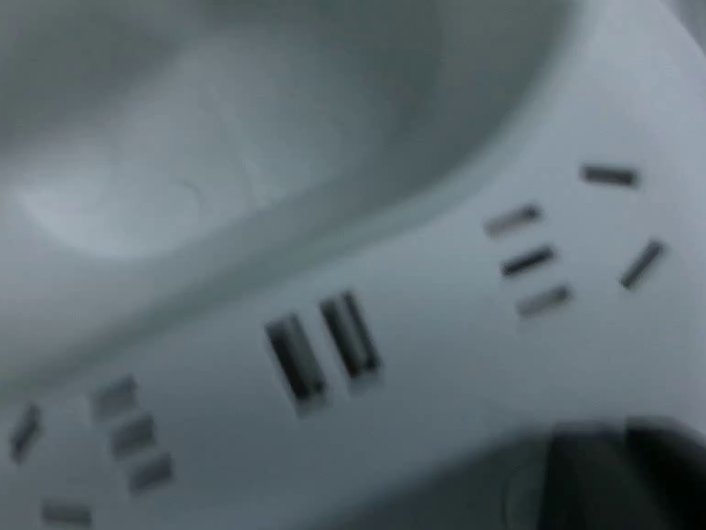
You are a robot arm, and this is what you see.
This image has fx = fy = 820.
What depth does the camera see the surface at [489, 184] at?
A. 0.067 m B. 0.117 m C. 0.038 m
B
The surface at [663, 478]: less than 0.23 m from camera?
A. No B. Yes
B
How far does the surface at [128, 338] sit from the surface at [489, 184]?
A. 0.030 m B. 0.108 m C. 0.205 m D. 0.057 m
D
